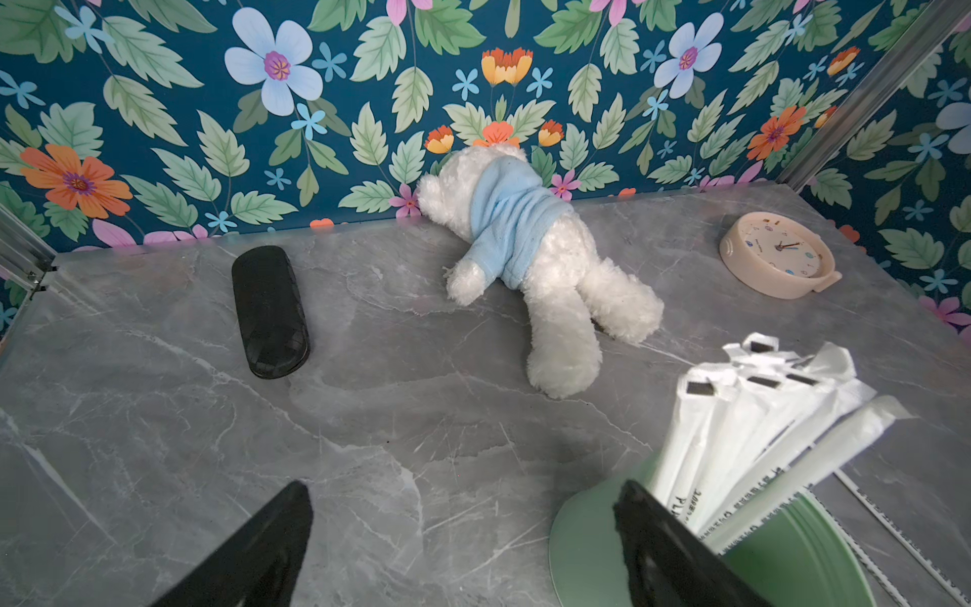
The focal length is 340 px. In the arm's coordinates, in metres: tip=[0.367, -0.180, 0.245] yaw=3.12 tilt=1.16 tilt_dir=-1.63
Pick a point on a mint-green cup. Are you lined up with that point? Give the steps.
Mint-green cup: pixel (794, 559)
Where the gripper would land if it went straight down: (445, 565)
Offset right in the picture ≈ 0.168 m
Offset up in the picture ≈ -0.006 m
Picture right, in the arm's axes = (cos(yaw), sin(yaw)) = (cos(3.12), sin(3.12)) = (-1.000, 0.022)
Picture up, in the arm's axes = (-sin(yaw), cos(yaw)) = (-0.022, -1.000)
Move = offset right × picture right + offset up × picture up = 0.168 × (-1.000, 0.022) + (-0.006) × (-0.022, -1.000) = (-0.168, 0.010) m
Target = tip + move = (0.367, -0.180) + (-0.168, 0.010) = (0.199, -0.170) m
Length of the move = √((-0.168)² + 0.010²) = 0.168 m
Lined up (within 0.02 m)? 0.168 ≥ 0.02, so no
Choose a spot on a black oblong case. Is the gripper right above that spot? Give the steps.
Black oblong case: pixel (274, 334)
Where the gripper would land if it went straight down: (445, 565)
Offset right in the picture ≈ -0.182 m
Offset up in the picture ≈ 0.176 m
Picture right, in the arm's axes = (cos(yaw), sin(yaw)) = (cos(3.12), sin(3.12)) = (-1.000, 0.022)
Picture up, in the arm's axes = (-sin(yaw), cos(yaw)) = (-0.022, -1.000)
Move = offset right × picture right + offset up × picture up = -0.182 × (-1.000, 0.022) + 0.176 × (-0.022, -1.000) = (0.178, -0.180) m
Target = tip + move = (0.367, -0.180) + (0.178, -0.180) = (0.545, -0.360) m
Length of the move = √(0.178² + (-0.180)²) = 0.253 m
Lined up (within 0.02 m)? 0.253 ≥ 0.02, so no
